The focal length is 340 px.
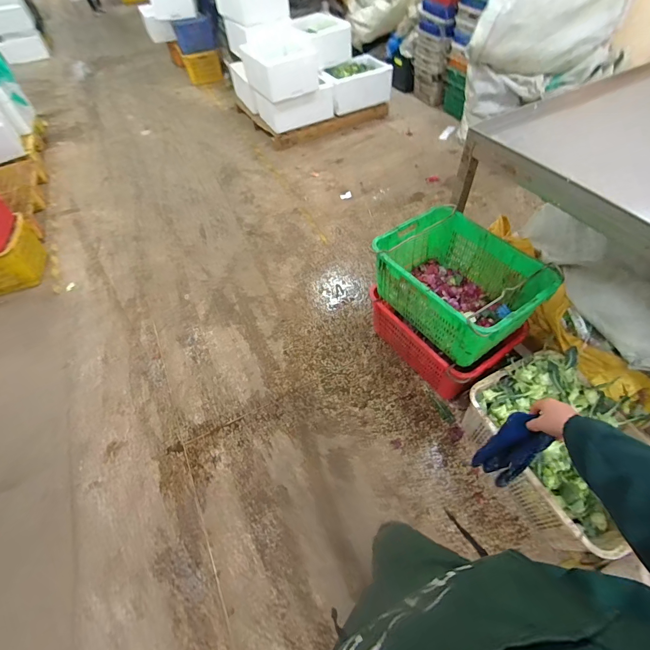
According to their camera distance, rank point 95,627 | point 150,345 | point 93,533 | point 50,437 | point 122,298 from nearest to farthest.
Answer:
point 95,627 < point 93,533 < point 50,437 < point 150,345 < point 122,298

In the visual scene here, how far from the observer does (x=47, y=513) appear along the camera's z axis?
4.253ft

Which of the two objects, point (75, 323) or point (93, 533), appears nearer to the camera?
point (93, 533)

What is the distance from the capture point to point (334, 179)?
2493 mm

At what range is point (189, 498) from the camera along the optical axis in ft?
4.451

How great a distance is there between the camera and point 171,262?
83.67 inches

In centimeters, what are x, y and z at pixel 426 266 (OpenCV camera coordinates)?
(47.3, -27.2, 159.6)

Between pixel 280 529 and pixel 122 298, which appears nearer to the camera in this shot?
pixel 280 529

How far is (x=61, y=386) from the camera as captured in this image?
64.71 inches

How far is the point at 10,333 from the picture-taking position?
179.3 centimetres

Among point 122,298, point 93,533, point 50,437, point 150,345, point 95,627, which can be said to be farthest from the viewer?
point 122,298

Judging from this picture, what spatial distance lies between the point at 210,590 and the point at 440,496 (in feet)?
2.930

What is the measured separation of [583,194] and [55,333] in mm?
2379

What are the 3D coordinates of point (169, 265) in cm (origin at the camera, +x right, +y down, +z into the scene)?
(-96.0, -36.6, 211.3)

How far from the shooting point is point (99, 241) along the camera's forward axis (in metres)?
2.279

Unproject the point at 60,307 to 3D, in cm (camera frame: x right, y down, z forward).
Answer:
(-149.0, -9.9, 192.4)

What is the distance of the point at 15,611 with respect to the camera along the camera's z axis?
1134 millimetres

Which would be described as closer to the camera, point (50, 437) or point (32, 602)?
point (32, 602)

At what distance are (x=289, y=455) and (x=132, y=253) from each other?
166.5 cm

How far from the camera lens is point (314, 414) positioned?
153.0 cm

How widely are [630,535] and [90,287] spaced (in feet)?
7.948

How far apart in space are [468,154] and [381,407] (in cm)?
107.6

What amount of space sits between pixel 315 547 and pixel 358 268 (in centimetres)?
140.0
